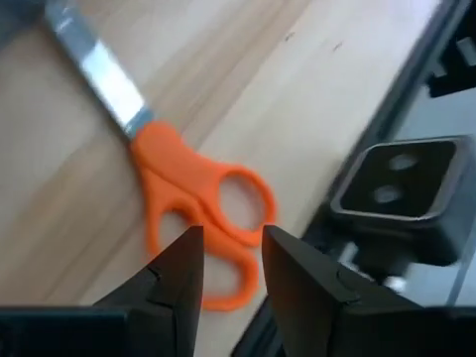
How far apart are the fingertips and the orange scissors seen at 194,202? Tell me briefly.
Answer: 21 millimeters.
